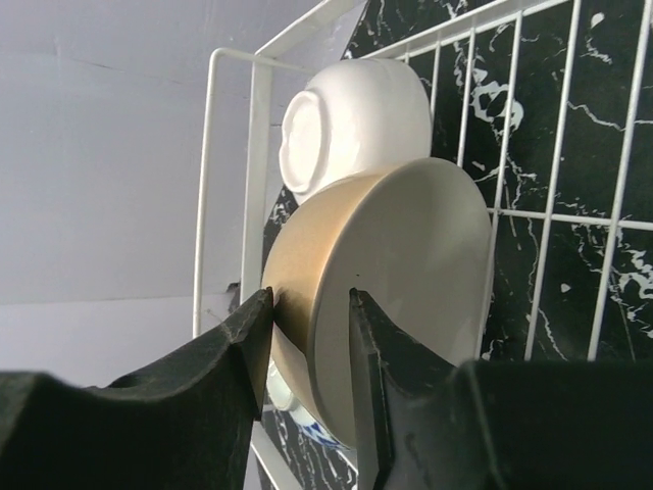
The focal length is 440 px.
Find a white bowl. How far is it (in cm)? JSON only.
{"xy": [357, 117], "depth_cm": 22.6}
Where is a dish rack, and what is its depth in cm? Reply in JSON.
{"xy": [300, 28], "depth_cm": 24.0}
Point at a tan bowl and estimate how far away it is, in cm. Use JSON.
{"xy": [405, 224], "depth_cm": 18.5}
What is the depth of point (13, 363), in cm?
59.5
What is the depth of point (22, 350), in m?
0.609
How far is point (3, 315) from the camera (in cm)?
62.5
